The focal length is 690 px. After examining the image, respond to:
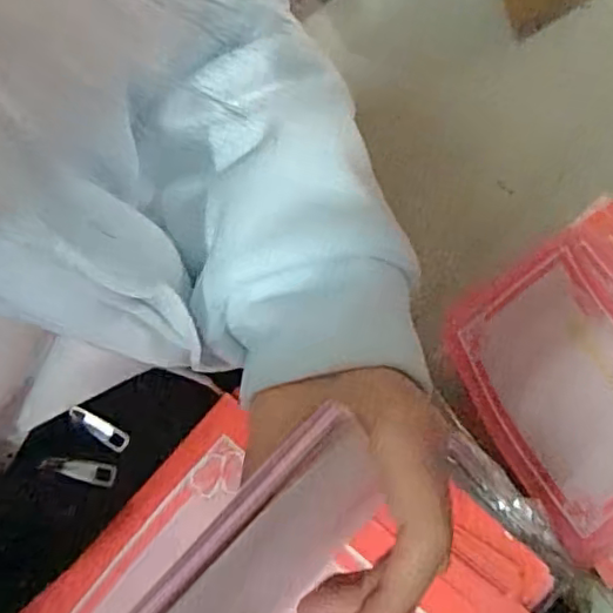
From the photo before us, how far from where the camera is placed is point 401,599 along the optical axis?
0.210 metres

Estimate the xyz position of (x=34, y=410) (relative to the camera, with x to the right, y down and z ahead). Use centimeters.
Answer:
(-13.7, 5.4, 37.5)

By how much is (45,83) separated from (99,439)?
307 mm

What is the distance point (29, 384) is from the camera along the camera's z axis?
0.367 m

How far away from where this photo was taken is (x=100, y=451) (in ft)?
1.329

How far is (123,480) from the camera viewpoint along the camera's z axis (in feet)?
1.325

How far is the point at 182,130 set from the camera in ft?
0.996

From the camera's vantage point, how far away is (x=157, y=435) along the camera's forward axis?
1.351 feet

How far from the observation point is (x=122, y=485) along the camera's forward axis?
403 millimetres

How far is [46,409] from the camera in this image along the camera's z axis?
0.377m

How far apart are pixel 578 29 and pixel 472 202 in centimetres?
28.7

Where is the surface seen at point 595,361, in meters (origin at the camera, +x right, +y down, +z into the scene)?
(0.265, 0.050, 0.594)

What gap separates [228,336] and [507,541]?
0.638 ft

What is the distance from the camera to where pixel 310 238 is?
0.890ft

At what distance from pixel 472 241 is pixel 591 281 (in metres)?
0.296

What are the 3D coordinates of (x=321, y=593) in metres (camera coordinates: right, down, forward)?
(0.006, 0.100, 0.236)
